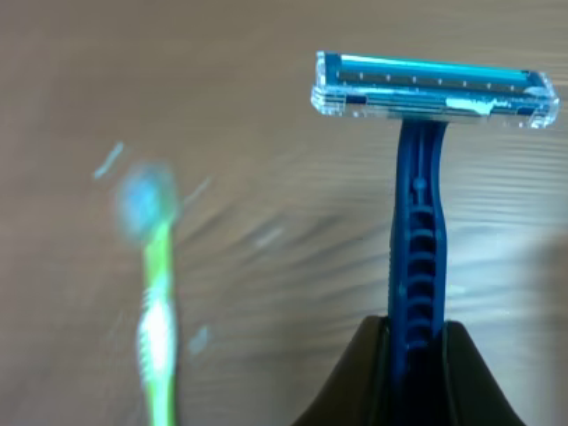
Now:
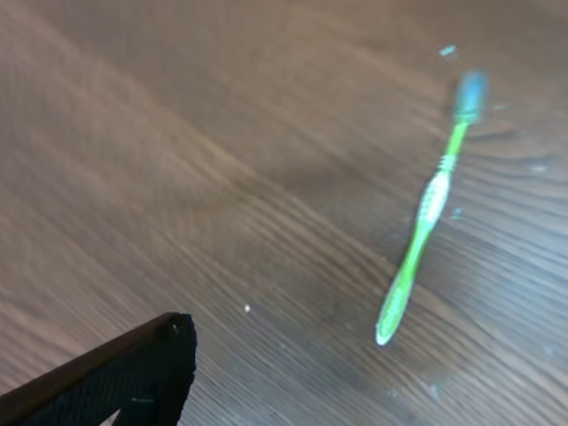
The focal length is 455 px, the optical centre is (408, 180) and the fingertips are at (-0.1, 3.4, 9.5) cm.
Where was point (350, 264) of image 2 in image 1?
out of view
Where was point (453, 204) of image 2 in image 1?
[188, 335]
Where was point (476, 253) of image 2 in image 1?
[246, 376]
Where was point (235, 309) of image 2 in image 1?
out of view
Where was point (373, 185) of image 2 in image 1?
[79, 372]
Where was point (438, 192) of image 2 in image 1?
[156, 336]
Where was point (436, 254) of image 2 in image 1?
[199, 406]
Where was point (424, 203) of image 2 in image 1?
[144, 359]
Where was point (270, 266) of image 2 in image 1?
out of view
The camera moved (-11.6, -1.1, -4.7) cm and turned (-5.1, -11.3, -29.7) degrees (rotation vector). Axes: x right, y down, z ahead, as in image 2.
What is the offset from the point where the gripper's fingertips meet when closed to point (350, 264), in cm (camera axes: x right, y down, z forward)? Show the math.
Match in image 1: out of view, so can't triangulate
Depth by eye ≈ 30.2 cm
Right of the camera = (x − centre x) × depth ÷ focal length = (350 − 408) × 30.2 ÷ 455 = -3.8 cm
Down from the camera = (y − centre y) × depth ÷ focal length = (264 − 180) × 30.2 ÷ 455 = 5.6 cm
Offset = (right, down, depth) − fingertips = (-3.8, 5.6, 30.2) − (-0.1, 3.4, 9.5) = (-3.7, 2.2, 20.7) cm
If I closed now, would that point be between the fingertips? no
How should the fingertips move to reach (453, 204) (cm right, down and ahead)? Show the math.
Match in image 1: (188, 335)
Lens distortion: small
With the camera's turn undone = (188, 335) rotated by (5.1, 11.3, 29.7) degrees = (257, 188)
Disparity in x = 257 − 453 = -196 px
Pixels from centre = 257 − 408 = -151 px
Depth = (focal length × move right − pixels from centre × move ahead) ÷ disparity = (455 × (-11.6) − (-151) × (-4.7)) ÷ (-196) = (-5278 − 709.7) ÷ (-196) = -5987.7 ÷ (-196) = 30.5 cm
Right of the camera = (x − centre x) × depth ÷ focal length = (453 − 408) × 30.5 ÷ 455 = 3.0 cm
Down from the camera = (y − centre y) × depth ÷ focal length = (204 − 180) × 30.5 ÷ 455 = 1.6 cm
Offset = (right, down, depth) − fingertips = (3.0, 1.6, 30.5) − (-0.1, 3.4, 9.5) = (3.1, -1.8, 21.0) cm
If I closed now, would that point be between the fingertips? no
